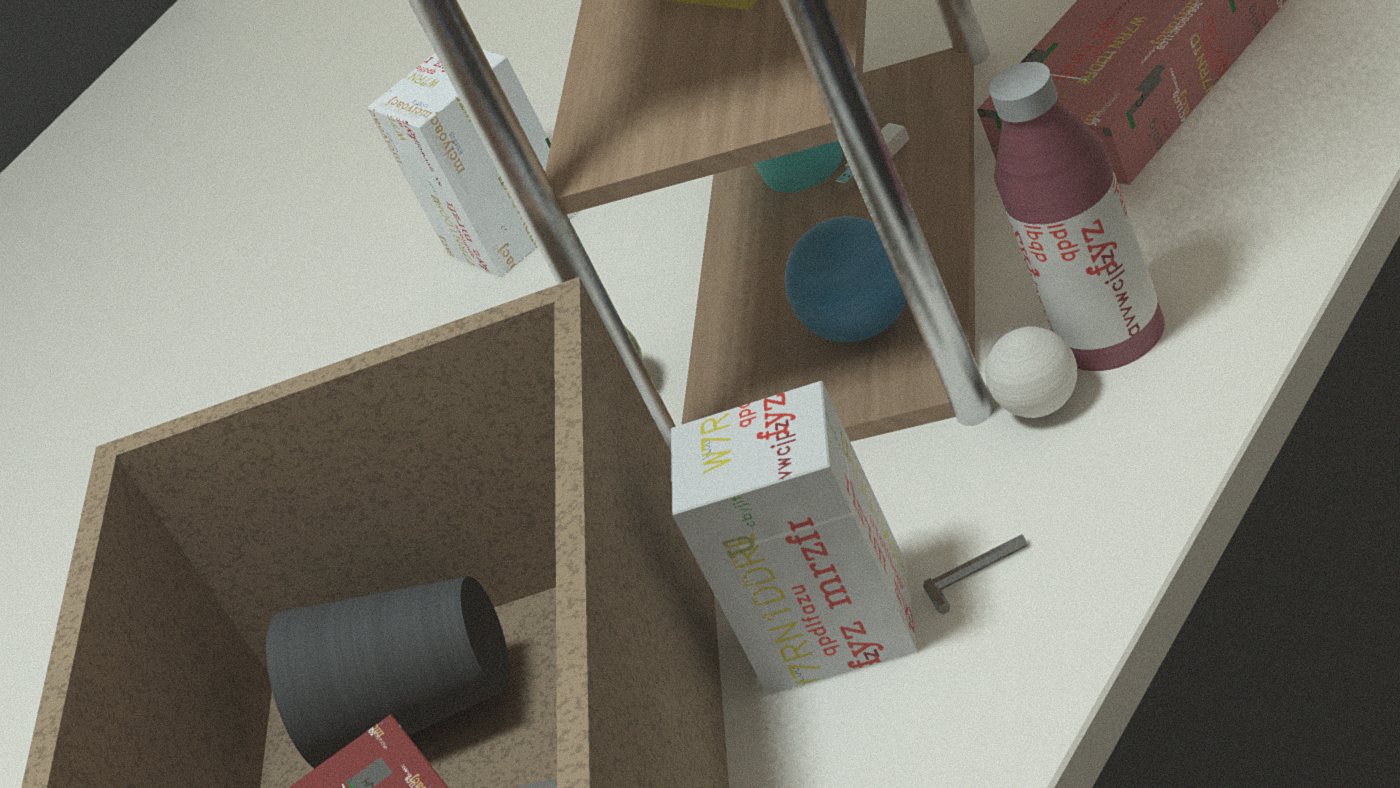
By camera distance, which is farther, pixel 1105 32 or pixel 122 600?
pixel 1105 32

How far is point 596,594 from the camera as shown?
1.057 m

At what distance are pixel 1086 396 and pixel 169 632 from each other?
468 millimetres

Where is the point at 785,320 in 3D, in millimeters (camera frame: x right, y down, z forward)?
(47, -40, 1408)

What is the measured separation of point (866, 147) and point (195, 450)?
0.361 metres

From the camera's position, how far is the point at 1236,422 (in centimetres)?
122.7

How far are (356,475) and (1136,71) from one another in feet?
1.591

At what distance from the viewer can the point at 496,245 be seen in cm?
155.9

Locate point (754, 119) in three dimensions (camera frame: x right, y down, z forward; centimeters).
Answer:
(2.6, -13.1, 122.4)

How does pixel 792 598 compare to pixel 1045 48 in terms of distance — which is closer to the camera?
pixel 792 598

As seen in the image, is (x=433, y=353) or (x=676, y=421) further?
(x=676, y=421)

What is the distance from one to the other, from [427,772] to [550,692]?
127mm

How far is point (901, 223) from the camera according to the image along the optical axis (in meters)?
1.220

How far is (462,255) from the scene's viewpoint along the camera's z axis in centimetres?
159.2

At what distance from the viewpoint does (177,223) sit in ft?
5.831

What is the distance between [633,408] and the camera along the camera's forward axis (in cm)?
123.8

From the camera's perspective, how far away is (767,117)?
122.1 centimetres
